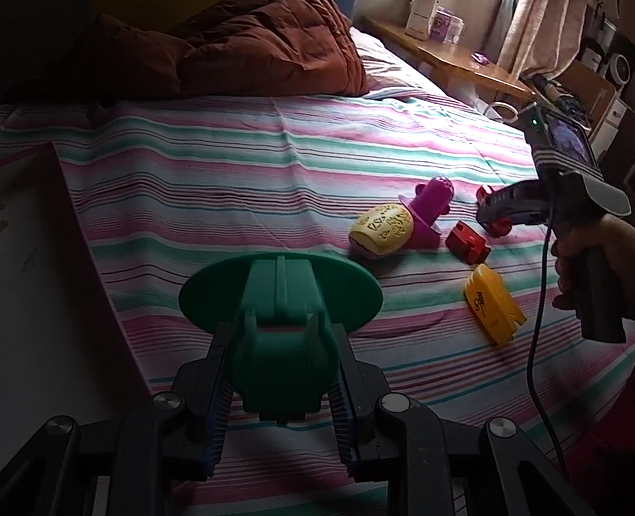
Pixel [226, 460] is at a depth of 16.0 centimeters.
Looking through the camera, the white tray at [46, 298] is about 18.6 centimeters away.
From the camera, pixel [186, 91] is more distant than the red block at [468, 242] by 5.9 centimeters.
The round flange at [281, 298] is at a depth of 9.9 centimeters.
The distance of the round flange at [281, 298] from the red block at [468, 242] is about 28.3 centimeters.
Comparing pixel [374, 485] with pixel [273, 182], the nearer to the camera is pixel [374, 485].
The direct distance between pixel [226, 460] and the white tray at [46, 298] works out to 15.3 centimeters.
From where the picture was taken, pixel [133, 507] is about 4.4 centimeters away.
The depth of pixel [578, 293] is 24.5 centimeters.
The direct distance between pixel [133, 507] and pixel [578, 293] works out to 32.0 centimeters.
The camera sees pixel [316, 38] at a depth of 50.1 centimeters.
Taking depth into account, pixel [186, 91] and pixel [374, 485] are 44.2 centimeters apart.
